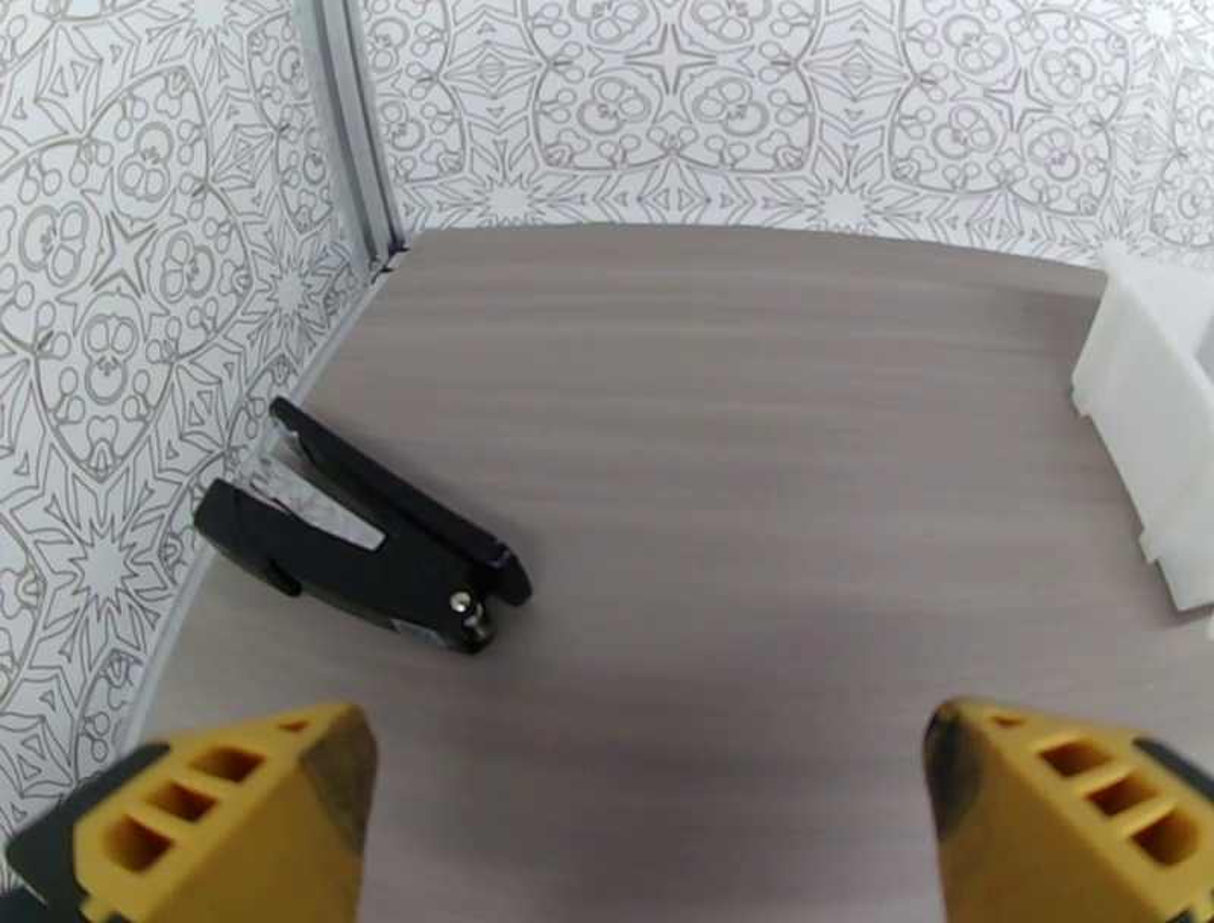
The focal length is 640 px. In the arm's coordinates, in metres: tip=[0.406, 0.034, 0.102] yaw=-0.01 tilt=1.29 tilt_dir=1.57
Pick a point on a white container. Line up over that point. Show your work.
White container: pixel (1144, 366)
Where the gripper would land: (655, 844)
Error right in the picture ≈ 0.221 m
Error up in the picture ≈ 0.139 m
Picture right, in the arm's axes = (cos(yaw), sin(yaw)) = (cos(-0.01), sin(-0.01)) = (1.000, -0.010)
Picture up, in the arm's axes = (-sin(yaw), cos(yaw)) = (0.010, 1.000)
Move = error right × picture right + error up × picture up = 0.221 × (1.000, -0.010) + 0.139 × (0.010, 1.000) = (0.222, 0.137) m
Target = tip + move = (0.406, 0.034) + (0.222, 0.137) = (0.628, 0.171) m
Distance to move = √(0.222² + 0.137²) = 0.261 m
Lined up before moving (within 0.02 m)? 0.261 ≥ 0.02, so no
